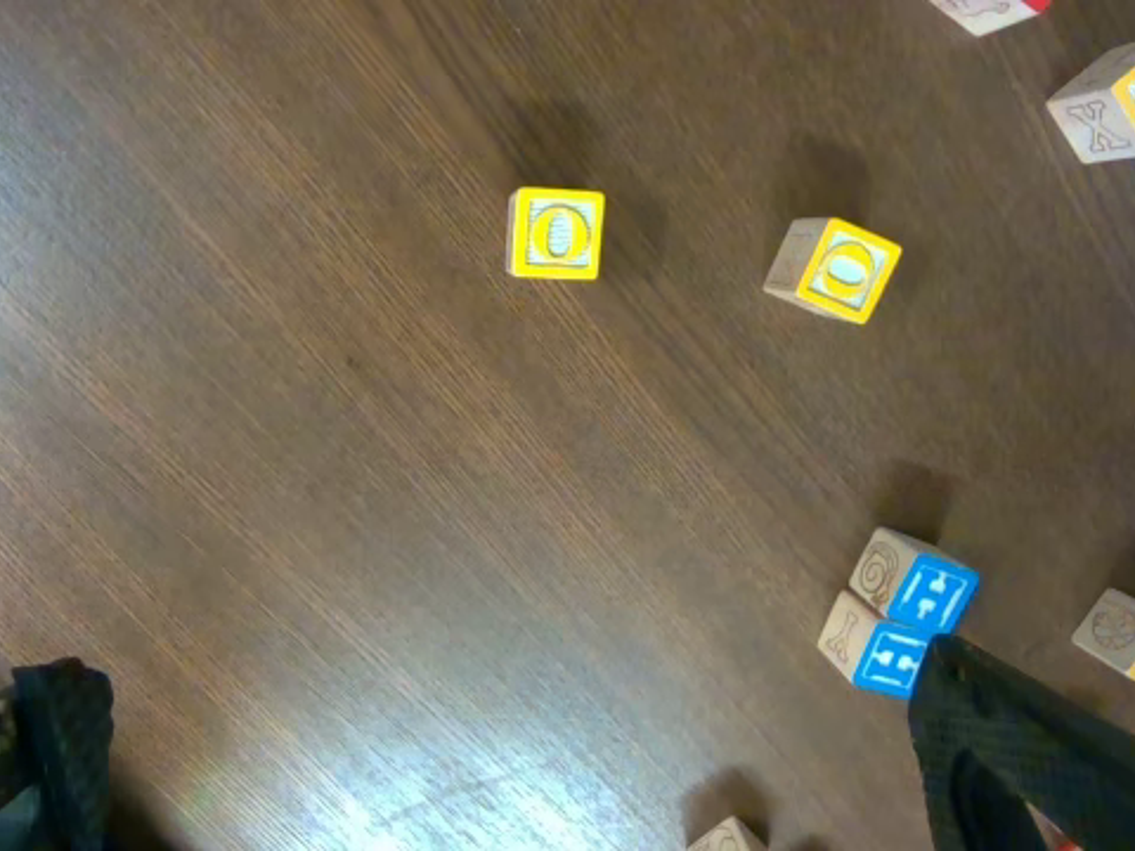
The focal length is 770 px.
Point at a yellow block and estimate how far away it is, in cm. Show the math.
Location: (552, 213)
Endpoints: (508, 231), (602, 236)
Span in pixels = sqrt((602 - 508)**2 + (236 - 231)**2) = 94 px
Real span ~ 3.3 cm
Depth = focal length * real span / span in pixels = 770 * 3.3 / 94 = 27.0 cm
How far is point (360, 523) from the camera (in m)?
0.319
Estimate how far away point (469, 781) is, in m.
0.350
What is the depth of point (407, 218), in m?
0.293
